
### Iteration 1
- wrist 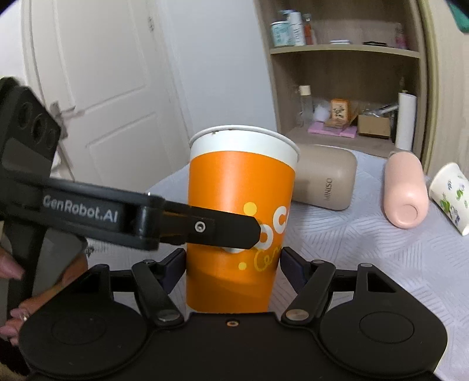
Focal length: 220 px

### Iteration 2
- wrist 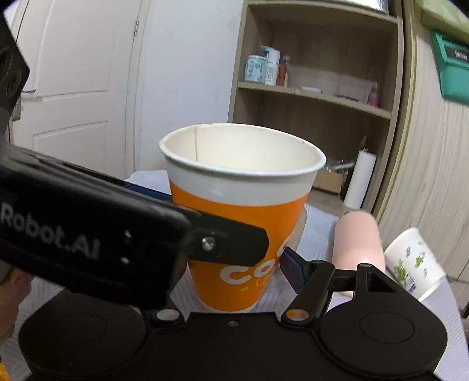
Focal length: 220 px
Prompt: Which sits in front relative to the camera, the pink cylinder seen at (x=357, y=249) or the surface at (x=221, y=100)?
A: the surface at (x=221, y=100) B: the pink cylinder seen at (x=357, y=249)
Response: B

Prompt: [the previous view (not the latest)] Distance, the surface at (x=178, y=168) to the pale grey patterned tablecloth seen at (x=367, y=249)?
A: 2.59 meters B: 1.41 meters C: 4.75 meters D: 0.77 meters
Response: B

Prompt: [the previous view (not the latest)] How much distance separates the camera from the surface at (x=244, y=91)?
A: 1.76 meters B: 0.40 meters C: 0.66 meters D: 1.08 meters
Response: D

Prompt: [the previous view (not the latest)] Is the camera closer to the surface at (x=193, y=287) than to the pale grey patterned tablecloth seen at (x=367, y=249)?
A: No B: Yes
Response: B

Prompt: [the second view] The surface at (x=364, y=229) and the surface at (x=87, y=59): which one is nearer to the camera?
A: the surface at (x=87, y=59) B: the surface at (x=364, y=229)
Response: B

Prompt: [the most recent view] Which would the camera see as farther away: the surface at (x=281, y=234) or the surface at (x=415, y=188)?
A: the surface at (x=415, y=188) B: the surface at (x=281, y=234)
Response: A

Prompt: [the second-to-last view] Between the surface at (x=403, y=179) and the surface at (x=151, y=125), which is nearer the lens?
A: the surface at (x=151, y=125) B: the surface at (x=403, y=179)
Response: B

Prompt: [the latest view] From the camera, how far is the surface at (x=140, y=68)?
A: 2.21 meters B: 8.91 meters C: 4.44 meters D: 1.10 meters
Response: D

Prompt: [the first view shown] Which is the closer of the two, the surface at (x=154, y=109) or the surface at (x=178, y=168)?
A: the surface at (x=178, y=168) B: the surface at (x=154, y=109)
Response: B

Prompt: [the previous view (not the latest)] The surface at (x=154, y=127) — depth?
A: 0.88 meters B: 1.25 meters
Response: B

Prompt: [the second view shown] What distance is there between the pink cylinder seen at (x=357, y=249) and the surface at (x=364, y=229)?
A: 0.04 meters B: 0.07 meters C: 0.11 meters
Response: A

